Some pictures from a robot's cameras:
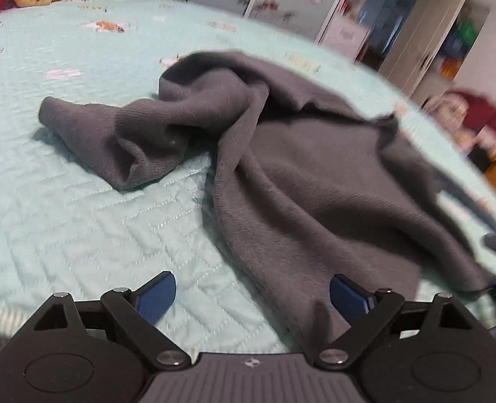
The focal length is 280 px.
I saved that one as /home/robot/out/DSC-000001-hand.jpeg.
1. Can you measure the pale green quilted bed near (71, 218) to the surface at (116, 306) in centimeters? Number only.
9.0
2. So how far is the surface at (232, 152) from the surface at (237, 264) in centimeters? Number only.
8.9
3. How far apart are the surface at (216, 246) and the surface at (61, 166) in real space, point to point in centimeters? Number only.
13.1
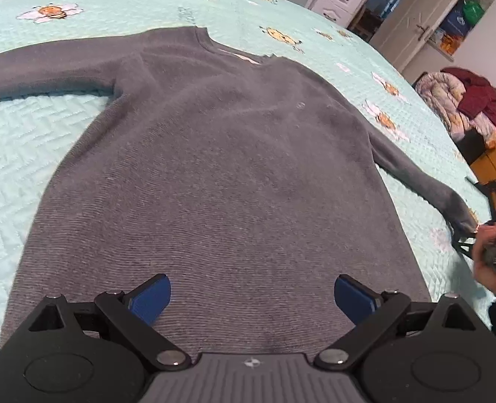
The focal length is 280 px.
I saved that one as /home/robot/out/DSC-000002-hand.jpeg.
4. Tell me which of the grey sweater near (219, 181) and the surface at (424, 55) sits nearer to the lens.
grey sweater near (219, 181)
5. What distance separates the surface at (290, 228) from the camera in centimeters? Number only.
25.3
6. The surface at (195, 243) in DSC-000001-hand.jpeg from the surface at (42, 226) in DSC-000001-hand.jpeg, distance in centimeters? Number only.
10.0
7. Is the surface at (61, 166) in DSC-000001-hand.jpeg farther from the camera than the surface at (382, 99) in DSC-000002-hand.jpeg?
No
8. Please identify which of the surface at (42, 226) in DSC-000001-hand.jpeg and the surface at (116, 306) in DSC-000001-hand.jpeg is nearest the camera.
surface at (116, 306) in DSC-000001-hand.jpeg
